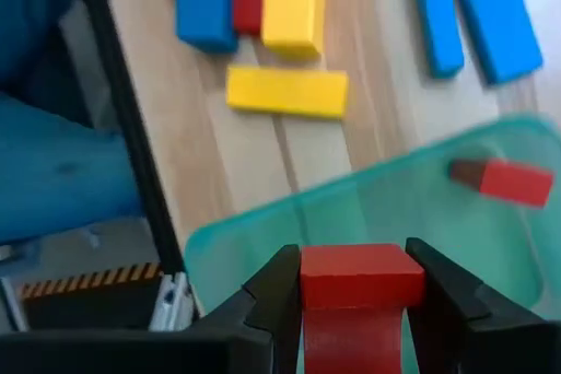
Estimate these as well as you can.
Question: Making a two-panel strip of the blue block at column 206, row 34 and the yellow block at column 297, row 92 arranged as they are in the photo, which panel goes on the right, the blue block at column 206, row 34 or the yellow block at column 297, row 92?
Answer: the yellow block

Question: Scanning the image left to right, which of the red block at column 516, row 182 or the blue block at column 206, row 34 would the arm reach last?
Answer: the red block

Question: Making a two-panel strip of the yellow block at column 297, row 92 and the red block at column 516, row 182 arranged as they are in the photo, which panel goes on the left, the red block at column 516, row 182 or the yellow block at column 297, row 92?
Answer: the yellow block

Question: Assuming identical actual sizes, which would cover more pixels: the blue block at column 206, row 34 or the red block at column 516, row 182?
Answer: the red block

Question: If the photo is trimmed a little at a time from the top, which of the yellow block at column 297, row 92 or the blue block at column 206, row 34 gets cut off first?
Answer: the blue block

Question: To make the red block at column 516, row 182 as far from the camera as the yellow block at column 297, row 92, which way would the red block at column 516, row 182 need to move, away from the camera or toward the camera?
Answer: away from the camera

